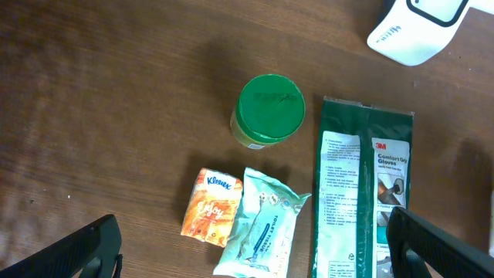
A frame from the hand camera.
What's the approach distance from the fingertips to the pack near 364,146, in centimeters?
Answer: Looking down the gripper's axis, the fingertips are behind the pack near 364,146 by 22.6 cm.
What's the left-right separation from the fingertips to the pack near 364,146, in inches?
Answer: To be in line with the pack near 364,146, the fingertips should slide 6.2 in to the right.
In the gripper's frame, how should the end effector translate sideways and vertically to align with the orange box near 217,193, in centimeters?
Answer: Aligning the claw with the orange box near 217,193 in the gripper frame takes 3.3 cm to the left and 10.3 cm down.
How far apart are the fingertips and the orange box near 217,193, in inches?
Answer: From the end effector fingertips to the orange box near 217,193 it is 7.3 in.
